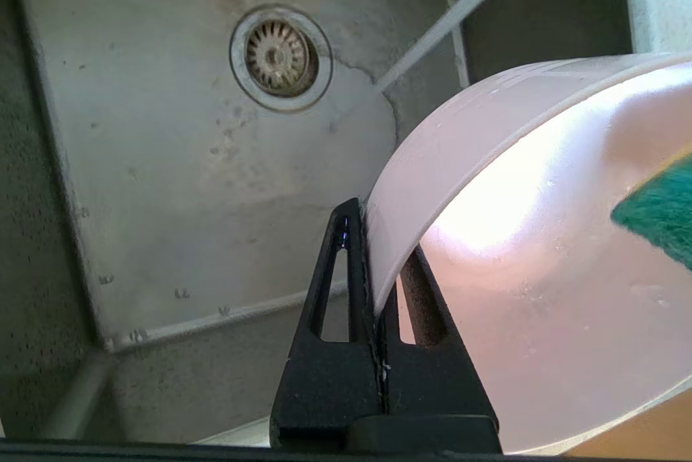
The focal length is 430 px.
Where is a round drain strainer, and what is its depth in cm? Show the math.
Position in the image: (281, 57)
Edges: (230, 58), (331, 58)
Span in pixels = 331 - 230 = 101 px
Actual span: about 11.7 cm
Depth = focal length * actual span / span in pixels = 430 * 11.7 / 101 = 49.8 cm
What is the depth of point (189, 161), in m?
0.45
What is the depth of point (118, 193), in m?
0.42
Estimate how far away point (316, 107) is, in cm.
49.5
